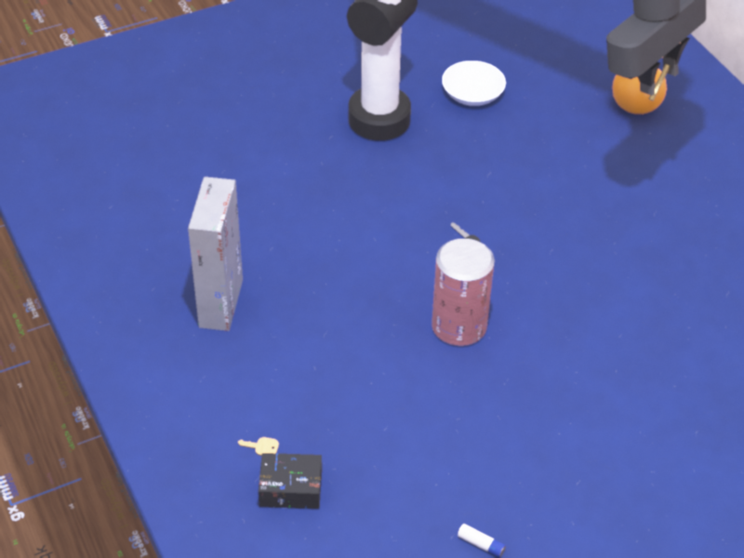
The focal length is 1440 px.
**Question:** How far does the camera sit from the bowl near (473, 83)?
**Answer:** It's about 204 centimeters away.

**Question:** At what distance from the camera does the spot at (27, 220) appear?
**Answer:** About 185 centimeters from the camera.

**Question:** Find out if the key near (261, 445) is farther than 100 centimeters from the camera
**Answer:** Yes.

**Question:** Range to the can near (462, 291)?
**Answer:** Depth: 164 centimeters.

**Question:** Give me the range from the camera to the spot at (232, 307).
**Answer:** Somewhere near 173 centimeters.

